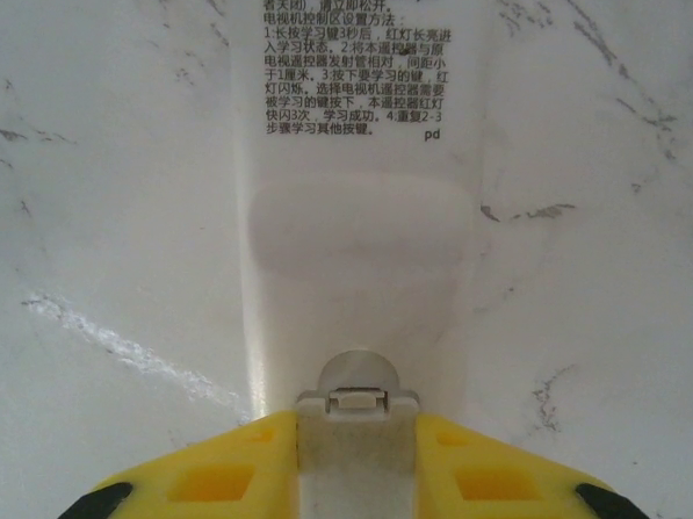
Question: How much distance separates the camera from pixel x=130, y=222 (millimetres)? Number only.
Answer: 105

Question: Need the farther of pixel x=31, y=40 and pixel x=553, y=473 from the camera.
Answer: pixel x=31, y=40

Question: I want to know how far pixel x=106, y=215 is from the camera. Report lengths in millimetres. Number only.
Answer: 105

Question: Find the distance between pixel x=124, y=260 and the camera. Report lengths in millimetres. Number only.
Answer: 108

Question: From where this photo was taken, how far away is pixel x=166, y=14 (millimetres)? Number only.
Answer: 95

